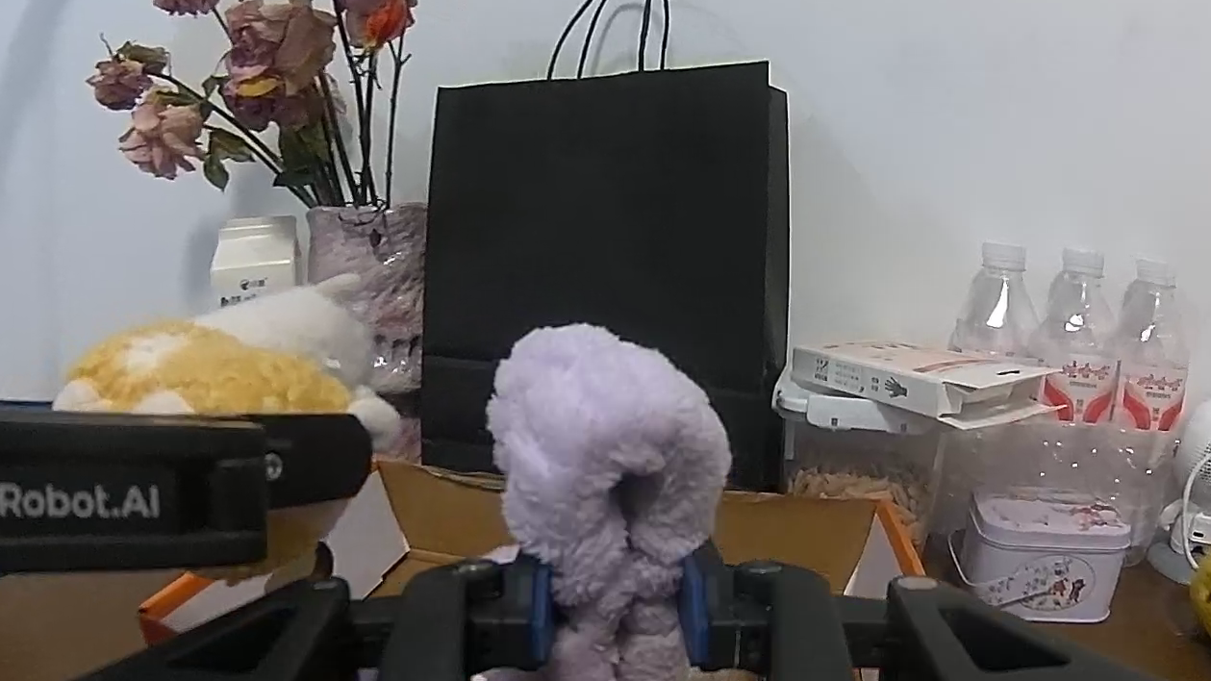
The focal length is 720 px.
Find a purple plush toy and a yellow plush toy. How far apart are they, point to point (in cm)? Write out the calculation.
Purple plush toy: pixel (607, 471), depth ≈ 10.6 cm
Yellow plush toy: pixel (203, 375), depth ≈ 14.3 cm
Offset in the image plane ≈ 9.4 cm
Depth offset = 14.3 - 10.6 = 3.7 cm
Total distance = sqrt(offset in the image plane^2 + depth offset^2) = sqrt(9.4^2 + 3.7^2) = 10.1 cm
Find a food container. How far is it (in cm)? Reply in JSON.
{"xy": [860, 461], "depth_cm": 42.9}
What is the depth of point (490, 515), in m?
0.45
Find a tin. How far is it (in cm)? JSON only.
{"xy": [1045, 558], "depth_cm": 36.2}
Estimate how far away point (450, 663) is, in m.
0.07
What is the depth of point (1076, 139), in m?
0.43
